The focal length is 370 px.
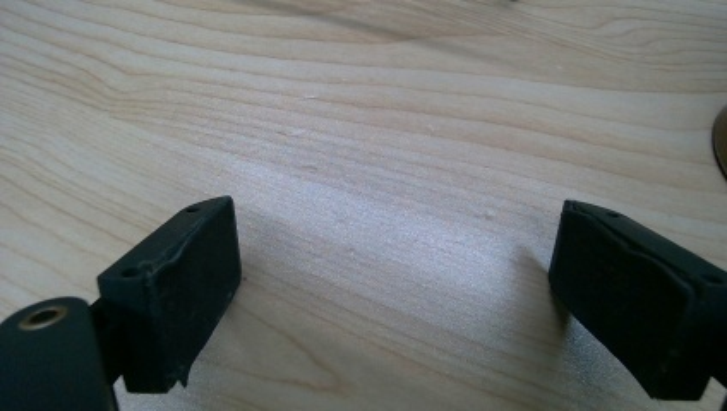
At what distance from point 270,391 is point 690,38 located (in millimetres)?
190

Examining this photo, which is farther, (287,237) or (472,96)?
(472,96)

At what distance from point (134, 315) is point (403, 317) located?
0.199 ft

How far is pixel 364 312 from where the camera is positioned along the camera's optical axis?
0.317 feet

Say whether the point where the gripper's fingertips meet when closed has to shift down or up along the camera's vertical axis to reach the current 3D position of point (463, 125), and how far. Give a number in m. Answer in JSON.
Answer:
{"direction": "up", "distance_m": 0.033}

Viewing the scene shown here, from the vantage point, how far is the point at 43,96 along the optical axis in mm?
129

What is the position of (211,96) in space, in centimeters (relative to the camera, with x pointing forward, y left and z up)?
(12.9, 5.2, 3.8)

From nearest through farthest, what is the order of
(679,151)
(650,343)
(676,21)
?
(650,343)
(679,151)
(676,21)

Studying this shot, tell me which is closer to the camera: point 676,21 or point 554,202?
point 554,202

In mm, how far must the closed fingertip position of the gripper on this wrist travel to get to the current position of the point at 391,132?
32

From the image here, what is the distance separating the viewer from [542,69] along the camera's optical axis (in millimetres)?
134

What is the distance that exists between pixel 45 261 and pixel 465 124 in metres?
0.131

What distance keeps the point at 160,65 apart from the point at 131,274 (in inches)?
4.06

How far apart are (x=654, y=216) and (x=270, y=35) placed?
143mm

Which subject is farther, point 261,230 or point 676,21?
point 676,21

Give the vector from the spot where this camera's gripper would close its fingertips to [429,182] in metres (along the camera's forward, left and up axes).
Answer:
(0.001, -0.011, 0.014)

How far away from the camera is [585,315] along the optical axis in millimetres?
79

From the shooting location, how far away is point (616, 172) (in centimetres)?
11.5

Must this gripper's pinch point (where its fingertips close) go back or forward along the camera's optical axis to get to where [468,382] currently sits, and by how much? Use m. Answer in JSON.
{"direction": "back", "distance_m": 0.023}

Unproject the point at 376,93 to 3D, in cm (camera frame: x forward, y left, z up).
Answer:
(12.9, -0.5, 3.9)

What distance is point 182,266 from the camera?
0.220 ft

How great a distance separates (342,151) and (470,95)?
0.163 ft

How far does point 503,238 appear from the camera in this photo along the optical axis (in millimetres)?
106

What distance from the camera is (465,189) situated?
113mm

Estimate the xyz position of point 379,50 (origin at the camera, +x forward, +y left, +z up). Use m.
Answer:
(0.138, -0.006, 0.058)

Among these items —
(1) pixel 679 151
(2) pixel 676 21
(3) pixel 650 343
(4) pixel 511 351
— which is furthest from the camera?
(2) pixel 676 21

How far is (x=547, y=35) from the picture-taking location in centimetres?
14.2
